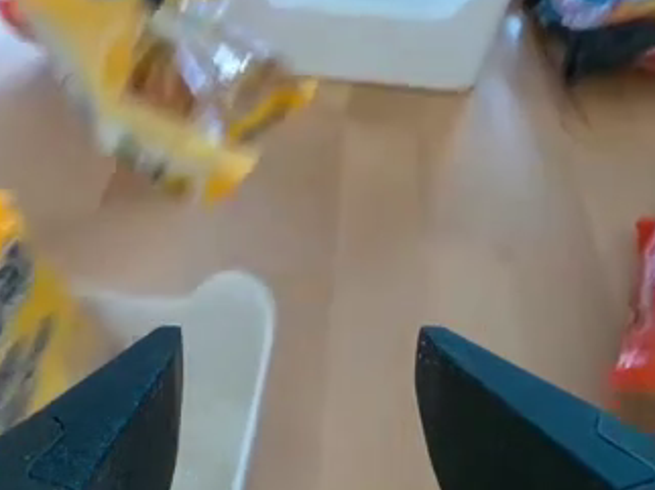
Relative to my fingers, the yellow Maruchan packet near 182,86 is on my left.
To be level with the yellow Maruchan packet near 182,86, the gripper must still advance fifteen centimetres.
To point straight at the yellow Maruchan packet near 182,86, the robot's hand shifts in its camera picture up.
